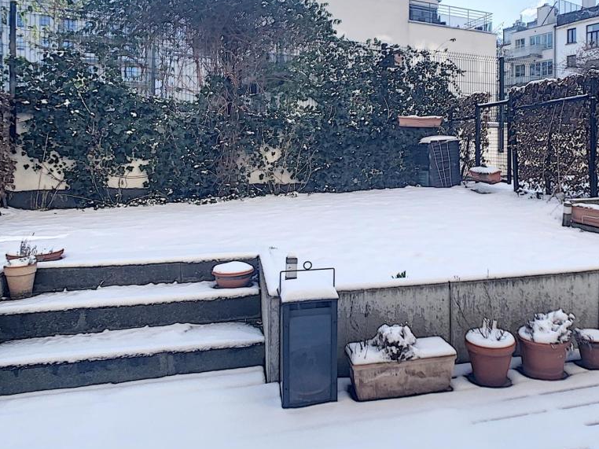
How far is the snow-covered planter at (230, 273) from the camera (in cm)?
333.0
